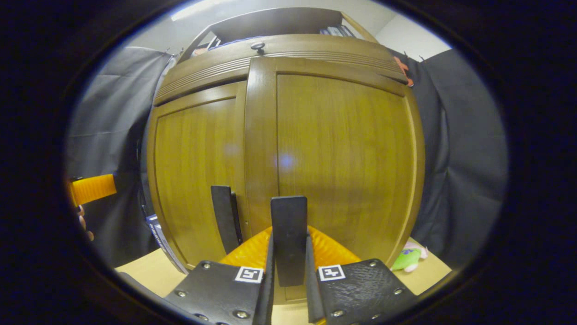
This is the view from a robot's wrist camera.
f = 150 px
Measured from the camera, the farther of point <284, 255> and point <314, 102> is point <314, 102>.
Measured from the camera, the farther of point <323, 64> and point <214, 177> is point <214, 177>.
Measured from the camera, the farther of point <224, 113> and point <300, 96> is point <224, 113>.
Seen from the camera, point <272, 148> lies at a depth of 6.0 inches.
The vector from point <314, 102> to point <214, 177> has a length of 6.8 inches.
